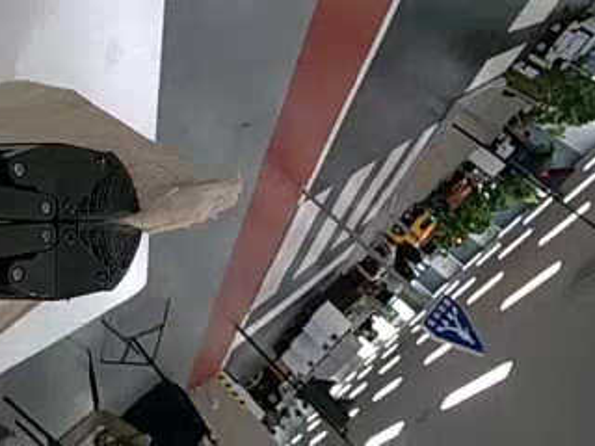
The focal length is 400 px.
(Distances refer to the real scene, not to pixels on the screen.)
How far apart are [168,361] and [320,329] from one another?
4.872m

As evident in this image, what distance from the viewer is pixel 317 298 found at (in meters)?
9.277

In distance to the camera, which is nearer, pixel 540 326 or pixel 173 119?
pixel 173 119

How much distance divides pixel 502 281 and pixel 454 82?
475.7 cm

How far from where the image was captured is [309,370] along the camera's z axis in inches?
349.31

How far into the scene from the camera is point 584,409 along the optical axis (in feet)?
9.688

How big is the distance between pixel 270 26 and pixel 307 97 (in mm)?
798

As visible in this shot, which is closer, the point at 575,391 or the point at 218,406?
the point at 575,391

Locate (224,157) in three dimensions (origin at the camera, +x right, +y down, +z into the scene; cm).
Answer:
(-45.7, -40.8, 247.2)

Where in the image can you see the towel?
(179, 199)

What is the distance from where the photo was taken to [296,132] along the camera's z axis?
2991 millimetres

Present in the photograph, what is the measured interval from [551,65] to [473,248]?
22.166 feet

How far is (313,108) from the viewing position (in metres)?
2.929

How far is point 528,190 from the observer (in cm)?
1217.5

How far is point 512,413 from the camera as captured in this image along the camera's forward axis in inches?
148.37

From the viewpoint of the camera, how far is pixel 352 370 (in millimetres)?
9519

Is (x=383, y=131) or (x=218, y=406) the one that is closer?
(x=383, y=131)

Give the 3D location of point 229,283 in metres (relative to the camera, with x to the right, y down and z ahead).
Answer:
(-0.715, 0.633, 4.190)
